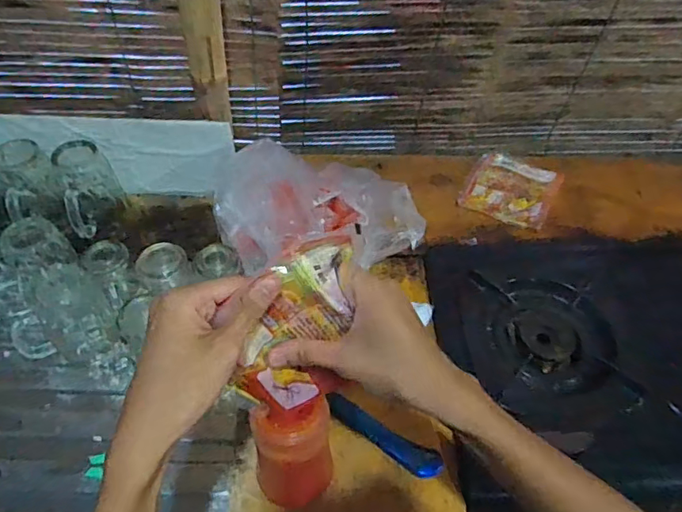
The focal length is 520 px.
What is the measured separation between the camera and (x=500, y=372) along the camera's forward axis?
0.652 meters

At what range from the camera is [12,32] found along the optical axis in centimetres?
76.0

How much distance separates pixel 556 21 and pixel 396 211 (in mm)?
416

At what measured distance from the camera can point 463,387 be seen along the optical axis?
0.372 meters

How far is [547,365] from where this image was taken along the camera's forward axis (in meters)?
0.666

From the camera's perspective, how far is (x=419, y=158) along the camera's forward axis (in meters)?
0.906

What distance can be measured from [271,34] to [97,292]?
43.6 cm

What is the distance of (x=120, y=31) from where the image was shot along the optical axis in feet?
2.488

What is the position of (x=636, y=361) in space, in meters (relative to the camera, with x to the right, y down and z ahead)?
(0.369, 0.132, 0.645)

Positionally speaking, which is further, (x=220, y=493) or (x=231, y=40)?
(x=231, y=40)

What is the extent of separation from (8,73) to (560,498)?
0.922 metres

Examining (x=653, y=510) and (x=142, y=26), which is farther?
(x=142, y=26)

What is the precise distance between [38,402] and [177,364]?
1.407 ft

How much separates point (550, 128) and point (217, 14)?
0.602 m

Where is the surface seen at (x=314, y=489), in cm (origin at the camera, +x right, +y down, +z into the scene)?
(-2.7, 23.5, 52.0)

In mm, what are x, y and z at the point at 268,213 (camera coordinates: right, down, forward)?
(-95, -55, 675)

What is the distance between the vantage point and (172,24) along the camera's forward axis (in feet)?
2.447

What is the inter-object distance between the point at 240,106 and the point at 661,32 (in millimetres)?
669

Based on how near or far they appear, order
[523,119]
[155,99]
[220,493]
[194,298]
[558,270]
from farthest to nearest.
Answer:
1. [523,119]
2. [155,99]
3. [558,270]
4. [220,493]
5. [194,298]

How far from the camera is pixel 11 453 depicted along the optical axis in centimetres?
58.0

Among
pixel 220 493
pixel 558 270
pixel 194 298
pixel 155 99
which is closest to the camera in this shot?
pixel 194 298

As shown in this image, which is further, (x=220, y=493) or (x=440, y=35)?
(x=440, y=35)

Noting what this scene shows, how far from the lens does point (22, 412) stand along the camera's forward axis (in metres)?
0.610
